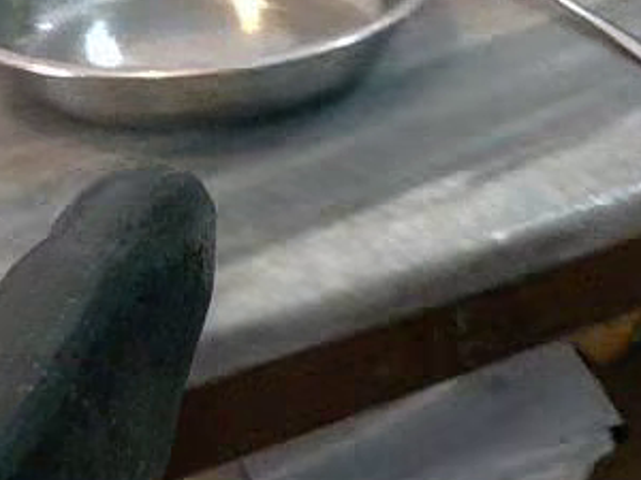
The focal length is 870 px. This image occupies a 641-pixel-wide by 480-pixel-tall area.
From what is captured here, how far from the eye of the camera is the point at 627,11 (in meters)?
0.316

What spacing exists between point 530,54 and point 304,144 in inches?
3.66

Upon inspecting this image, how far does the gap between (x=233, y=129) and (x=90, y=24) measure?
0.080 meters

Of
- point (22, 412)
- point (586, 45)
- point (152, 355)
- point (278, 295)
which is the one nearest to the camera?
point (22, 412)

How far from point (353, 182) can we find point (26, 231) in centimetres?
8.5

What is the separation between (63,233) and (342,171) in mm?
163

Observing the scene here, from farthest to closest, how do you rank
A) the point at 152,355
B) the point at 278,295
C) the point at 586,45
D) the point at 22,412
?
the point at 586,45
the point at 278,295
the point at 152,355
the point at 22,412

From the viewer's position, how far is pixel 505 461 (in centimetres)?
71.9

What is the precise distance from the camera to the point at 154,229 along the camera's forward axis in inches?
3.41

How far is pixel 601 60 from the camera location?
28.6cm

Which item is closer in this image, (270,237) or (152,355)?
(152,355)

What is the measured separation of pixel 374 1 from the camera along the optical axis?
0.308 metres

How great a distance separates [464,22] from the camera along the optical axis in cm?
31.1

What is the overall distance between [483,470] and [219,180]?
542 millimetres

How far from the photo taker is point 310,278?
0.210 metres

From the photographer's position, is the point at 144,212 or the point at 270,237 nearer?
the point at 144,212

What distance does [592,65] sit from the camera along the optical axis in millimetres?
283

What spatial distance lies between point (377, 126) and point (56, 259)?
0.623 feet

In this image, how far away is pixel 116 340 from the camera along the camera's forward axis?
0.246 feet

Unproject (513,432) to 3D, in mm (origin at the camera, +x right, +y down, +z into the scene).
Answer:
(165, 163, 730)

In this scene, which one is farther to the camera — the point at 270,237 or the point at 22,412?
the point at 270,237

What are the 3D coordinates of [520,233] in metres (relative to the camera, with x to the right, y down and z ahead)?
(0.052, -0.002, 0.220)

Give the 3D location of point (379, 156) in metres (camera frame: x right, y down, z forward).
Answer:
(0.017, -0.024, 0.247)
